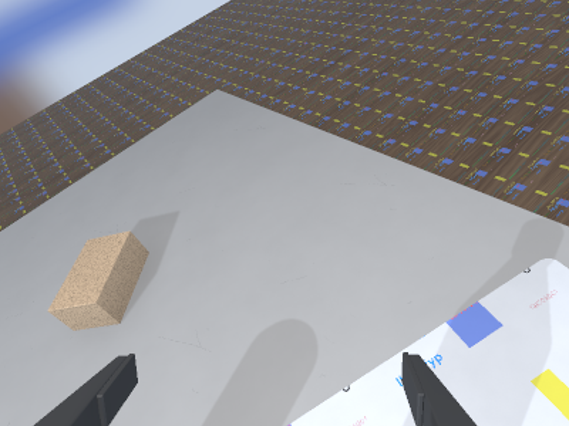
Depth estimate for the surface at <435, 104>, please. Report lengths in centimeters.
196.5 centimeters
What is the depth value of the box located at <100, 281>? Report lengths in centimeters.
50.8 centimeters
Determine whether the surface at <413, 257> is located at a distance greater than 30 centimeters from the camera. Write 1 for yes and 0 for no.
1
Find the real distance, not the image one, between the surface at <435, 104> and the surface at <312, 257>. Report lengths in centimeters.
173.5 centimeters
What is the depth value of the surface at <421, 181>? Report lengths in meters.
0.502 meters
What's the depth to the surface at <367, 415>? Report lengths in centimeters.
33.6 centimeters
